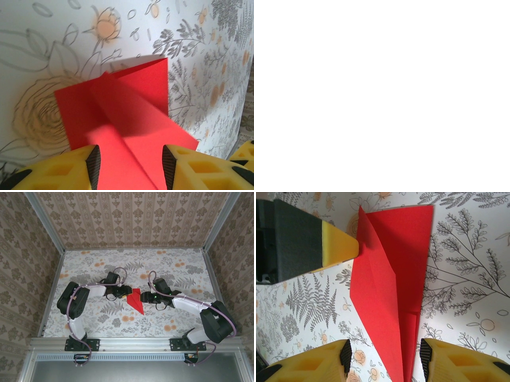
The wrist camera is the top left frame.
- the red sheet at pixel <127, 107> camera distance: 10.1 centimetres
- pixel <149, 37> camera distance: 11.7 centimetres
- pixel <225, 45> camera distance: 25.7 centimetres
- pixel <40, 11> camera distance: 6.5 centimetres
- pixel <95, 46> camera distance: 8.6 centimetres
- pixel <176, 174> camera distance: 7.0 centimetres
